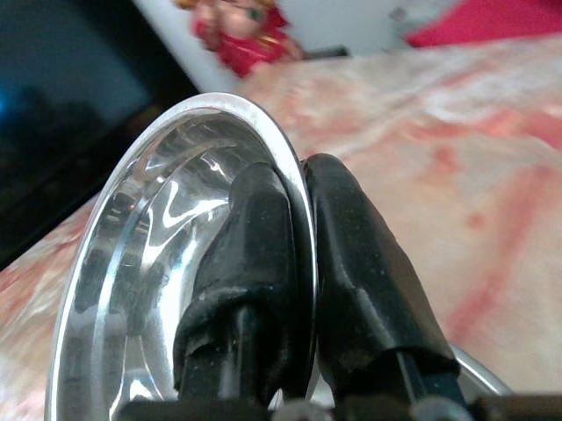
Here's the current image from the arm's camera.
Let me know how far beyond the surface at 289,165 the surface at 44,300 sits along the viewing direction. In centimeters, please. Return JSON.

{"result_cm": 42.2}

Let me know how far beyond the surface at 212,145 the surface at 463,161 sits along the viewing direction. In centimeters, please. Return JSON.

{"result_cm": 14.2}

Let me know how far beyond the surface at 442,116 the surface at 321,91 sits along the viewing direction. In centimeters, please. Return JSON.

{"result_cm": 22.7}

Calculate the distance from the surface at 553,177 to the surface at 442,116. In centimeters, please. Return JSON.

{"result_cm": 14.6}

